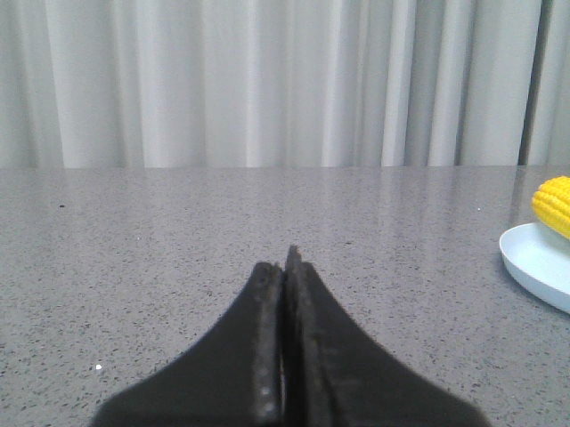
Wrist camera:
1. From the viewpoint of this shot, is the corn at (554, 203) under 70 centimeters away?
yes
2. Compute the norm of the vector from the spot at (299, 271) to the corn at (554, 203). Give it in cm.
Looks like 37.9 centimeters.
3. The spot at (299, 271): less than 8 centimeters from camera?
no
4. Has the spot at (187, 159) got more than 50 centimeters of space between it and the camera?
yes
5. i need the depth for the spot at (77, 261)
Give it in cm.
Roughly 39.5 centimeters from the viewpoint.
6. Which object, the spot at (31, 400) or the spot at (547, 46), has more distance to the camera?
It would be the spot at (547, 46).
